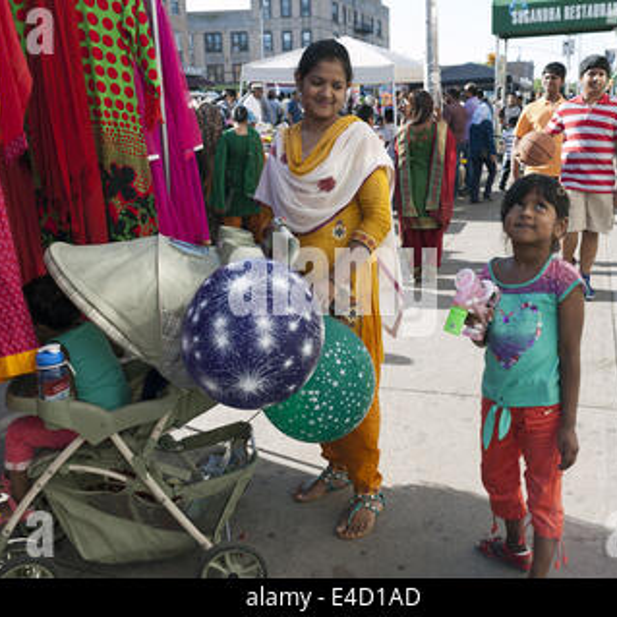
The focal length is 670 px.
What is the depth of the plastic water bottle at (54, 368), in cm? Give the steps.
Edges: (50, 343), (57, 399)
Actual size ≈ 17.8 cm
Apparent size = √((57 − 50)² + (399 − 343)²) = 56 px
Distance = focal length × actual size / apparent size = 670 × 17.8 / 56 = 213.0 cm
